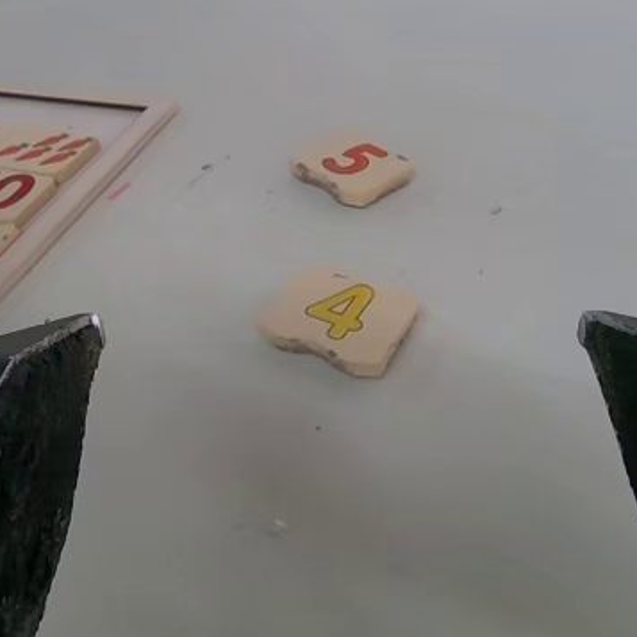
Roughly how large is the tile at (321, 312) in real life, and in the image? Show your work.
Real size ≈ 3.5 cm
Edge pixels: (278, 297), (401, 342)
Size in the image = sqrt((401 - 278)^2 + (342 - 297)^2) = 131 px
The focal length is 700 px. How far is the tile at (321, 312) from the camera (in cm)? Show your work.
Depth = focal length * real size / size in the image = 700 * 3.5 / 131 = 18.7 cm
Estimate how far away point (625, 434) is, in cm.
9.1
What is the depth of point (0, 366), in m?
0.073
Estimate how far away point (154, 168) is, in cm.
24.6
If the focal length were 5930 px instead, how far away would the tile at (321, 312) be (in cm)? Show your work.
Depth = focal length * real size / size in the image = 5930 * 3.5 / 131 = 158.4 cm
